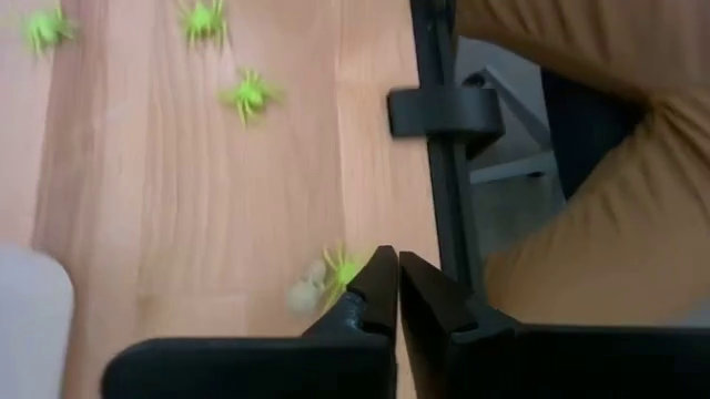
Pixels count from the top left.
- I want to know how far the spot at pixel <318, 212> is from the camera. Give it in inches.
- 6.8 inches.
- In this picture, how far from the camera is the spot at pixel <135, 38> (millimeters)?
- 184 millimeters.
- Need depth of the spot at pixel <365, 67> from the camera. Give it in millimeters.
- 193 millimeters.
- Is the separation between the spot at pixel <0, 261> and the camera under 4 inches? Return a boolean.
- False
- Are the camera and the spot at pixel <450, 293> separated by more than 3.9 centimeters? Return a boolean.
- True
